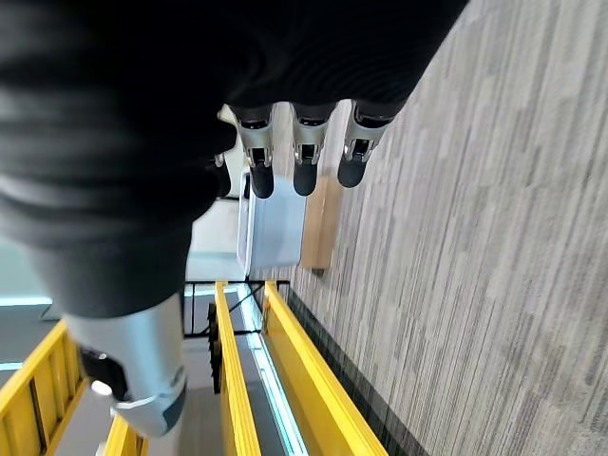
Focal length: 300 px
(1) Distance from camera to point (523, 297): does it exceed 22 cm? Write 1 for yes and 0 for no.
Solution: 1
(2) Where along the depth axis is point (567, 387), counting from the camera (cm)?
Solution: 49.0 cm
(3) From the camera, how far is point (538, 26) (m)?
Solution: 0.525 m
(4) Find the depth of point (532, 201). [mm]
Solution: 544 mm
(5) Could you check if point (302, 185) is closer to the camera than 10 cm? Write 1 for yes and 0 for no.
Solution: 0
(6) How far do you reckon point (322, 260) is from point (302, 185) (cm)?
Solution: 110.8 cm
